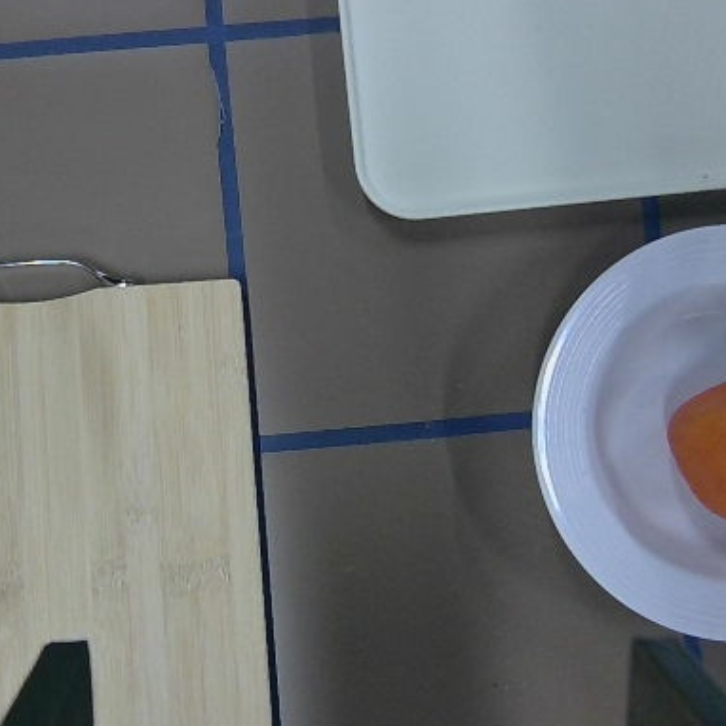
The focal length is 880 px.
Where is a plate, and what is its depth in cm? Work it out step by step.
Location: (707, 306)
Endpoints: (709, 229), (709, 637)
Span in the image = 637 - 229 = 408 px
Real span ≈ 22.0 cm
Distance from the camera = focal length * real span / span in the image = 880 * 22.0 / 408 = 47.5 cm
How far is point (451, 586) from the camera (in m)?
0.502
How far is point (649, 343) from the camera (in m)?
0.493
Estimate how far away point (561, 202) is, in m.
0.506
